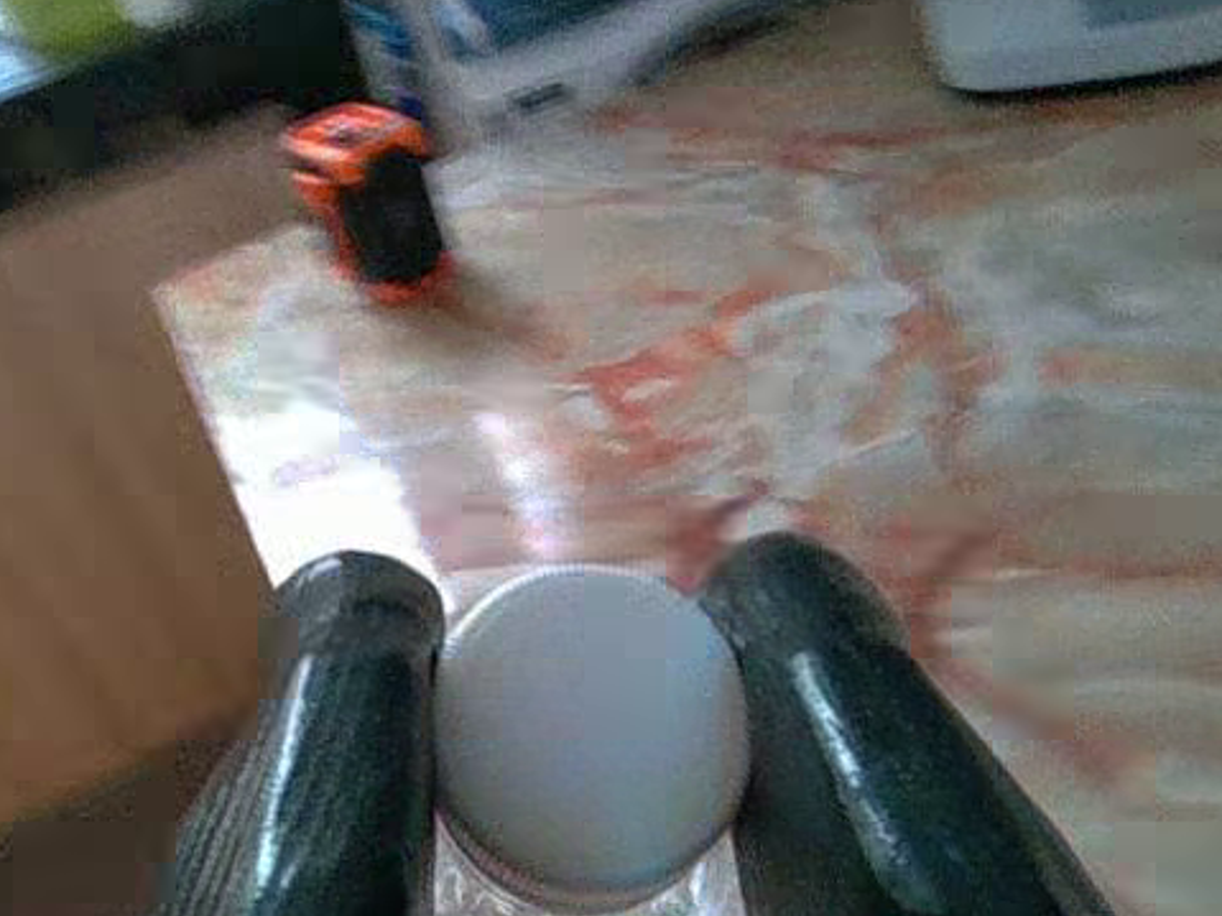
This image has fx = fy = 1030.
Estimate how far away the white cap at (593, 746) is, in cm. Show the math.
Actual size ≈ 2.8 cm
Opposite edges: (593, 567), (593, 907)
Apparent size = 907 − 567 = 340 px
Distance = focal length × actual size / apparent size = 1030 × 2.8 / 340 = 8.5 cm
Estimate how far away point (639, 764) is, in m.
0.08
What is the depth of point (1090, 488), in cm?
35.6
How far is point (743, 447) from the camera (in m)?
0.42
